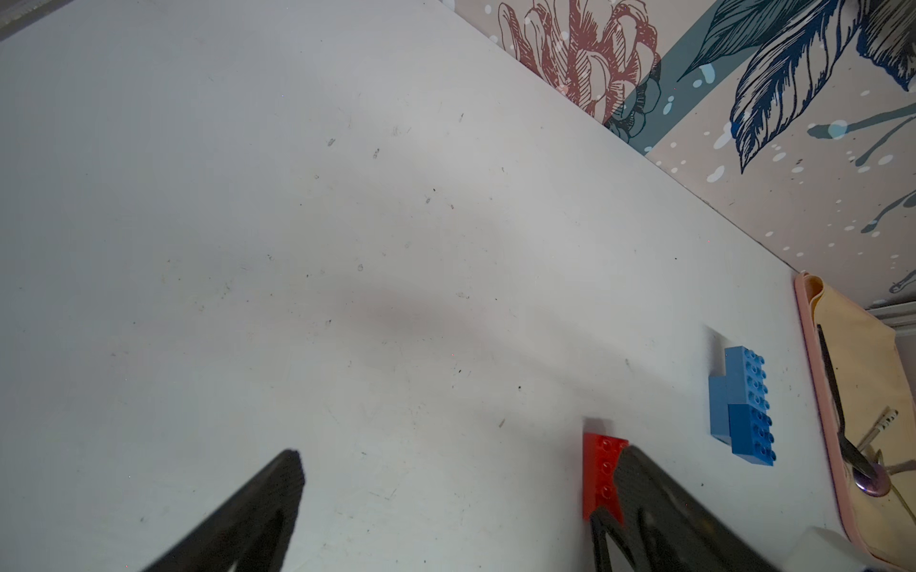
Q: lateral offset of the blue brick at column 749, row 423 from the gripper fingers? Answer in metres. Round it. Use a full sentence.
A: Measured sideways from the fingers, the position of the blue brick at column 749, row 423 is 0.30 m right.
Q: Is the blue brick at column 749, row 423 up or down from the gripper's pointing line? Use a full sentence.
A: For pointing at the blue brick at column 749, row 423, the required vertical shift in the gripper frame is down.
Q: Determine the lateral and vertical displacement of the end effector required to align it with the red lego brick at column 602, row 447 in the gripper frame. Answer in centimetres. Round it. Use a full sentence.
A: In the tool frame, pointing the fingers straight at the red lego brick at column 602, row 447 calls for a shift of 13 cm right and 16 cm down.
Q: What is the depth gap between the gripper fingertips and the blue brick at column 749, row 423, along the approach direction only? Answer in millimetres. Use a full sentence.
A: Along the tool axis, the blue brick at column 749, row 423 sits beyond the tool tip by 171 mm.
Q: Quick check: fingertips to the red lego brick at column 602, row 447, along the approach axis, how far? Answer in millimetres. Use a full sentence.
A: The fingertips would draw even with the red lego brick at column 602, row 447 after a forward move of 125 mm.
